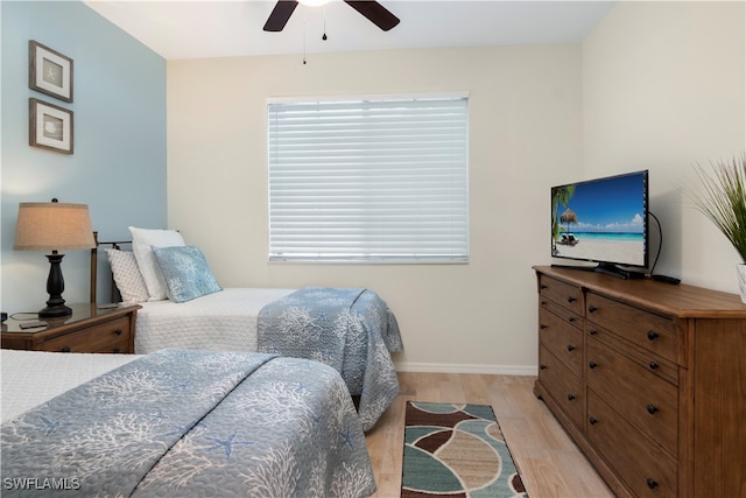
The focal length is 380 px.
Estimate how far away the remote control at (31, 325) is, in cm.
182.7
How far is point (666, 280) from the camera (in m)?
1.966
